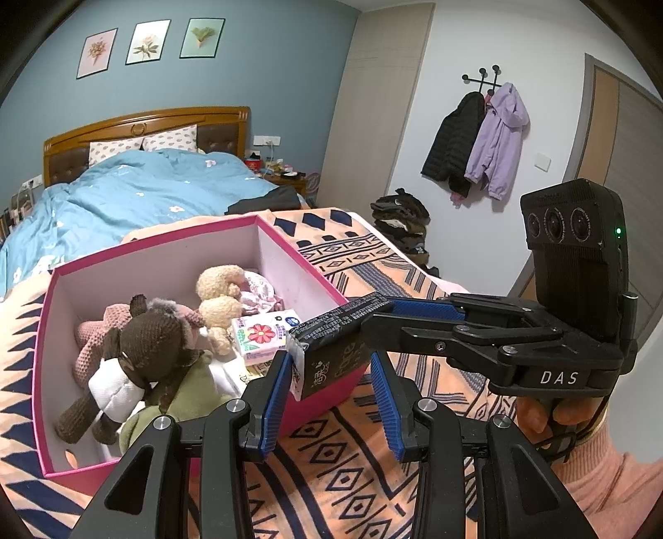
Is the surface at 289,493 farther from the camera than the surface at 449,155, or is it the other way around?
surface at 449,155
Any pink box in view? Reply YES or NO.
YES
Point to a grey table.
Not found
